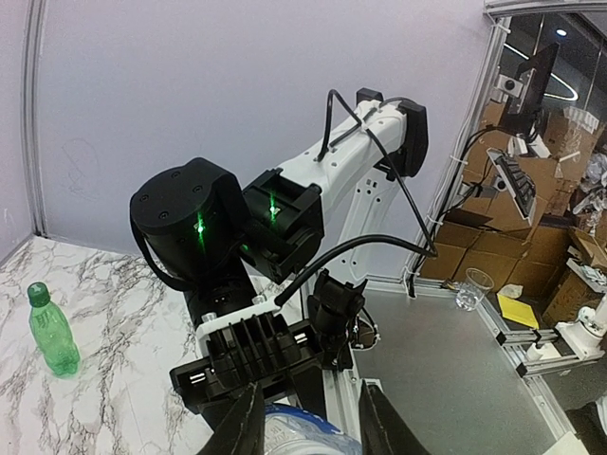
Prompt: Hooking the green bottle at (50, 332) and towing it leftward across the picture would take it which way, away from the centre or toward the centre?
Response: Away from the centre

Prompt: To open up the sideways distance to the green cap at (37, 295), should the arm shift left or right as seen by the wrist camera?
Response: Right

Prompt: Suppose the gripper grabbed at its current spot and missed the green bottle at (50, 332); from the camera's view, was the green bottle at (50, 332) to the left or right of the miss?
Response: Left

